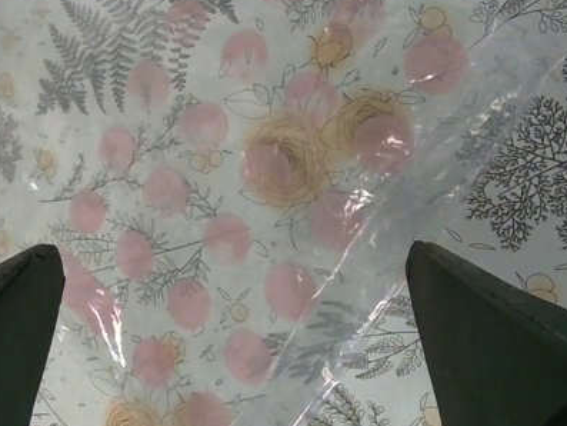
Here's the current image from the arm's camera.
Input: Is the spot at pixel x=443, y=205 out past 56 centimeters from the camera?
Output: nope
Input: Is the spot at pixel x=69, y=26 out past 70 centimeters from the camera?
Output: nope
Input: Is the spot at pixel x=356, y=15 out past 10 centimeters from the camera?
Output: yep
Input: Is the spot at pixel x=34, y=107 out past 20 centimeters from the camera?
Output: yep
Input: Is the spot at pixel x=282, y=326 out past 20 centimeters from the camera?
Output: yep
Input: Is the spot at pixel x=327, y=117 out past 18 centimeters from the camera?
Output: yep
